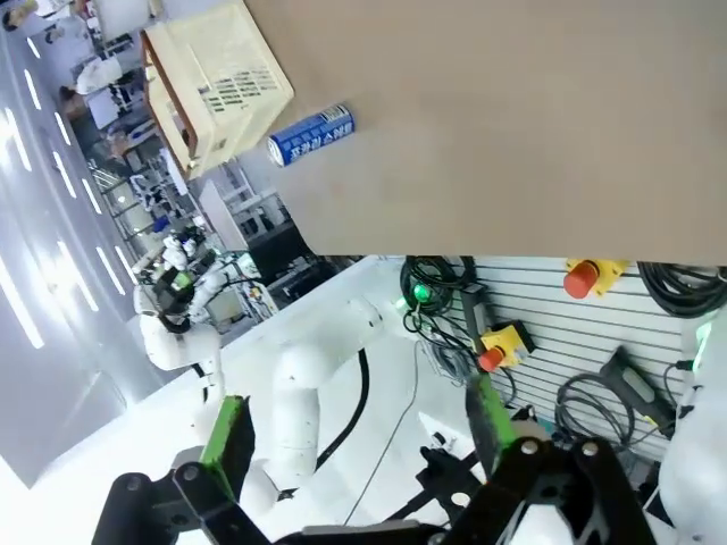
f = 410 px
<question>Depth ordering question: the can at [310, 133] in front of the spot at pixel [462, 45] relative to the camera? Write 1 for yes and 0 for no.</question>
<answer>0</answer>
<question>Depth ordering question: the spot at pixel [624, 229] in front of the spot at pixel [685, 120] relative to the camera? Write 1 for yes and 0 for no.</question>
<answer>0</answer>
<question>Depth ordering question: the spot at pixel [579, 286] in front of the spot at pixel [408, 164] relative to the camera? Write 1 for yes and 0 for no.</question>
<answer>1</answer>
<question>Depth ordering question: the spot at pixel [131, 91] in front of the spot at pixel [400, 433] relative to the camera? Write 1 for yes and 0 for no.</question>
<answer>0</answer>
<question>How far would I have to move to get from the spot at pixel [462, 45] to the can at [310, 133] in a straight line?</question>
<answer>11 inches.</answer>
